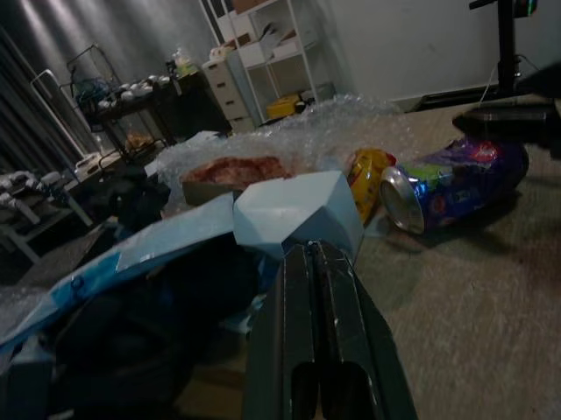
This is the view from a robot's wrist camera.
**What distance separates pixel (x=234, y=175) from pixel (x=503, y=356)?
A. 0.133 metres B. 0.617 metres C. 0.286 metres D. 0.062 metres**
C

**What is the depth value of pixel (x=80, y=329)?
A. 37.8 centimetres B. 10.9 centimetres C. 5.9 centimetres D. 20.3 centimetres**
D

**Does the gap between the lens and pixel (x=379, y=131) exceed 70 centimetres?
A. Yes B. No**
B

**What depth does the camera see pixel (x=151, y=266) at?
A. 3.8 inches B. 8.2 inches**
B

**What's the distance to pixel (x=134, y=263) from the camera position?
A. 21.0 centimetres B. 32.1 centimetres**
A

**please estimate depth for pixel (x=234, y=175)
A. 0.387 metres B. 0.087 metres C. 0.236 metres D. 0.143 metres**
A

